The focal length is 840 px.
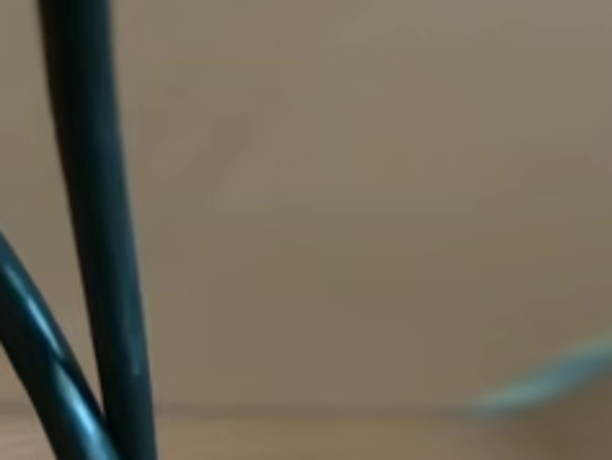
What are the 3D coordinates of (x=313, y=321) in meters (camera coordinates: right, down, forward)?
(0.004, 0.073, 0.677)

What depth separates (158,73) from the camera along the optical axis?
0.385 meters

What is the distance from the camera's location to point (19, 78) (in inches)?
13.82

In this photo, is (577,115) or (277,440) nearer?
(577,115)

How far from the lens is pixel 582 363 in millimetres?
1073

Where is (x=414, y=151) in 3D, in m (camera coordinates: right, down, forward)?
(0.063, -0.047, 0.529)

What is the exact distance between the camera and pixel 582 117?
57.7cm

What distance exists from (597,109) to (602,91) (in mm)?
18

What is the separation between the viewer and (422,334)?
78.9cm

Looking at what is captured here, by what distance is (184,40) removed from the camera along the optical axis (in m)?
0.375

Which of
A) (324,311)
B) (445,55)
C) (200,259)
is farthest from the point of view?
(324,311)

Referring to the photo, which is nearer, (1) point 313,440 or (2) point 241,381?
(2) point 241,381

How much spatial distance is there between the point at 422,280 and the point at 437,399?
0.330 metres

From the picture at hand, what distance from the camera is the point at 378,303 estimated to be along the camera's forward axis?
69.7 centimetres

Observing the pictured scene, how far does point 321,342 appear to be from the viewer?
28.27 inches

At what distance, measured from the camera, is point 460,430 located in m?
1.059

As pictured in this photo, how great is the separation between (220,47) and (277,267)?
0.729ft

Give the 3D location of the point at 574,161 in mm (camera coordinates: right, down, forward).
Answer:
(181, -47, 622)

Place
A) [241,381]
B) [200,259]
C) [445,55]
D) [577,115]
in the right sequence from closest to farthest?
[445,55] → [200,259] → [577,115] → [241,381]

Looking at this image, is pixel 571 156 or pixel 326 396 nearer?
pixel 571 156

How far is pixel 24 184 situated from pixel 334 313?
1.078 feet

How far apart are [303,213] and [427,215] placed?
0.356 feet

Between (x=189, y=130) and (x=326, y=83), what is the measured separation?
0.075 m
